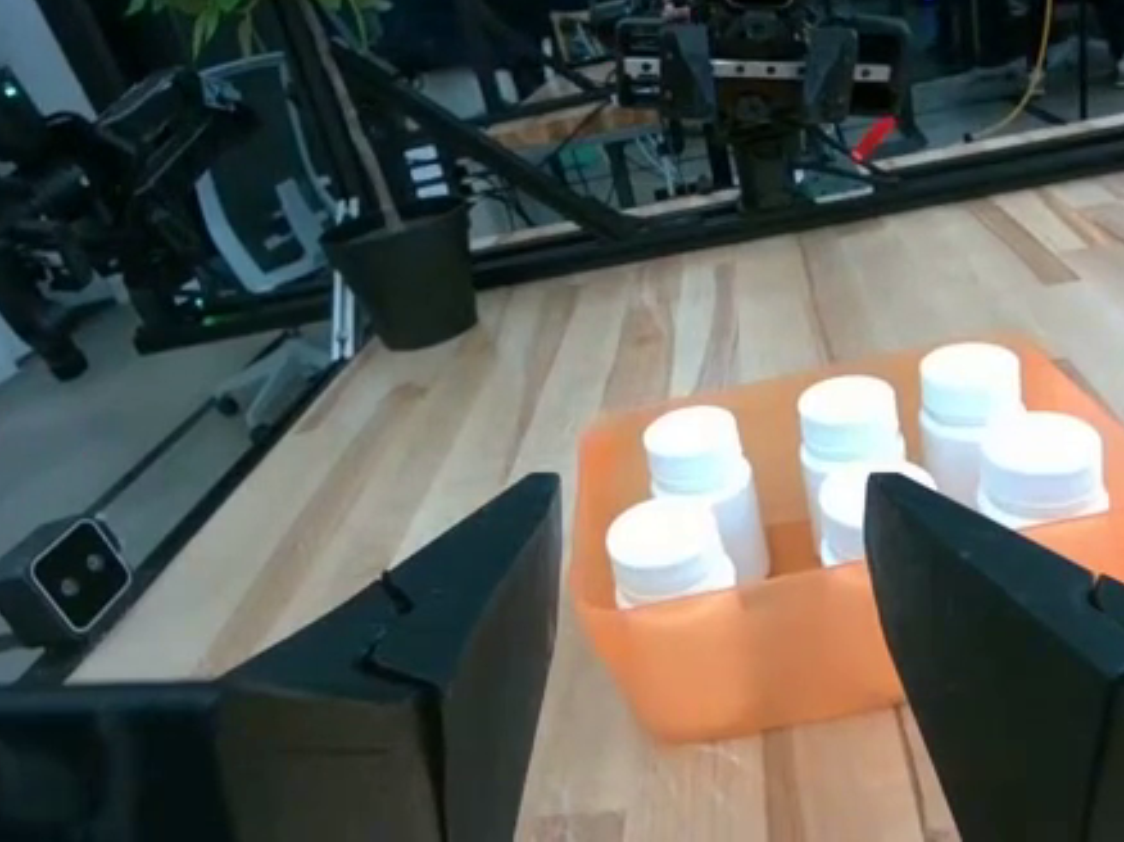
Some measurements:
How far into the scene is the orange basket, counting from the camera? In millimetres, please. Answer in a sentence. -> By my estimate, the orange basket is 254 mm from the camera.
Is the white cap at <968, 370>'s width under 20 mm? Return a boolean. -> false
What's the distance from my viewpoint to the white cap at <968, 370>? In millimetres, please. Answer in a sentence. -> Measured from the camera, the white cap at <968, 370> is 276 mm away.
